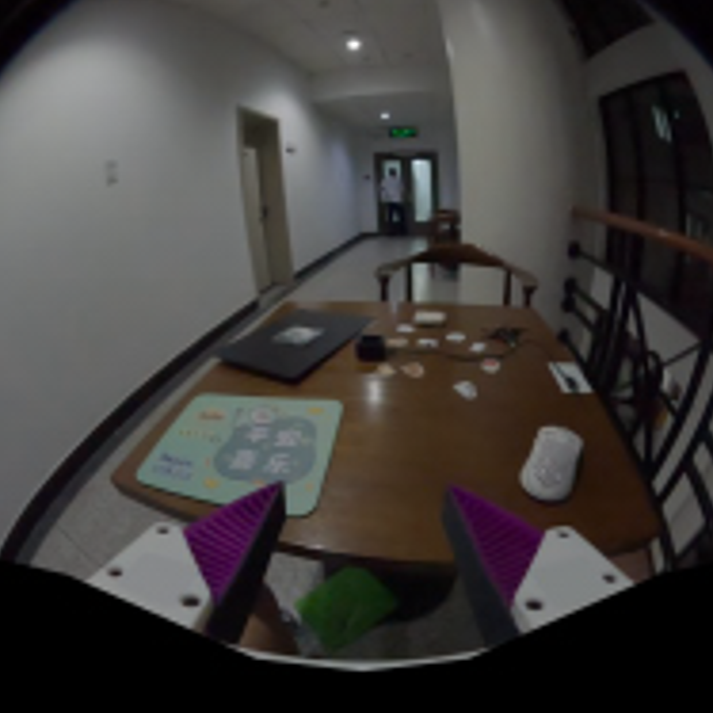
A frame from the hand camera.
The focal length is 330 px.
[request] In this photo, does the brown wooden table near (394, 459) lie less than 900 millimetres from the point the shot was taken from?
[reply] yes
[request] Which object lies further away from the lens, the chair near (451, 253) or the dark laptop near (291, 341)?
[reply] the chair
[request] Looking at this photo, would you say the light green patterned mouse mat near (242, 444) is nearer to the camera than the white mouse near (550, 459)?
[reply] no
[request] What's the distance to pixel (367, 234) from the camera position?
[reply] 6960 millimetres
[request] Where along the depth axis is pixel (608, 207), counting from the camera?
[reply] 3288 millimetres
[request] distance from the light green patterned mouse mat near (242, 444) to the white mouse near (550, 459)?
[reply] 385 millimetres
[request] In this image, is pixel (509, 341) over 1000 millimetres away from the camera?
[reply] no
